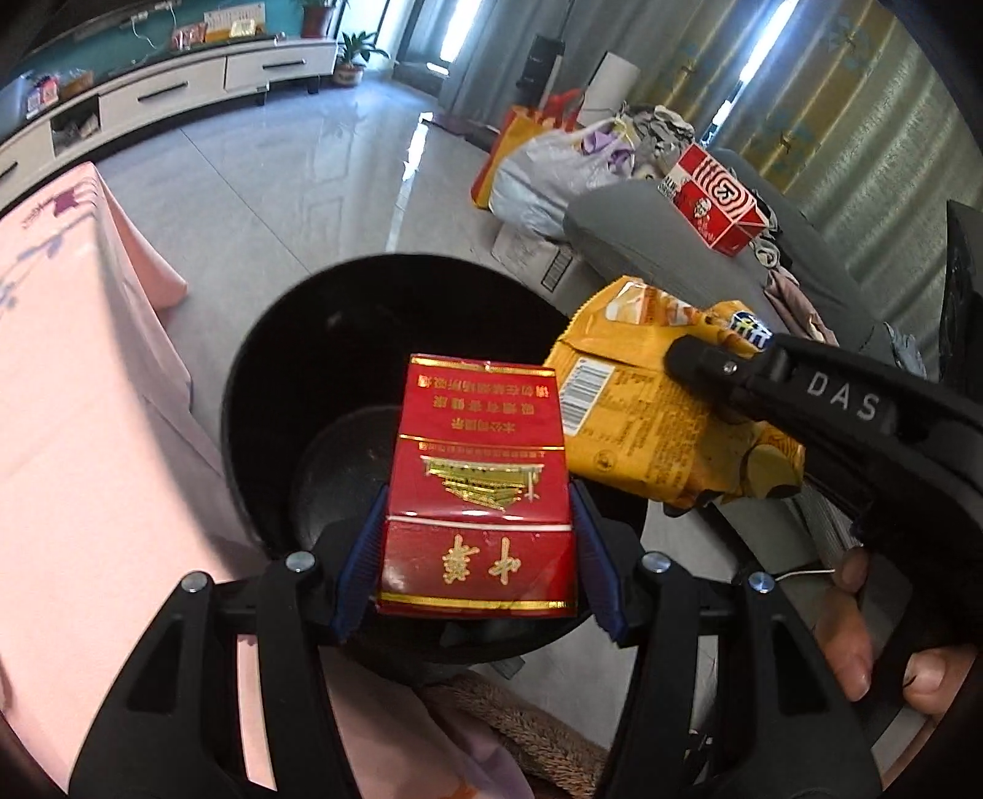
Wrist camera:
true width of the red packet near (x=479, y=533) - 5 cm
farther target (the red packet near (x=479, y=533), the white box near (x=547, y=267)) - the white box
the red packet near (x=479, y=533) distance from the black bin near (x=319, y=373) - 19 cm
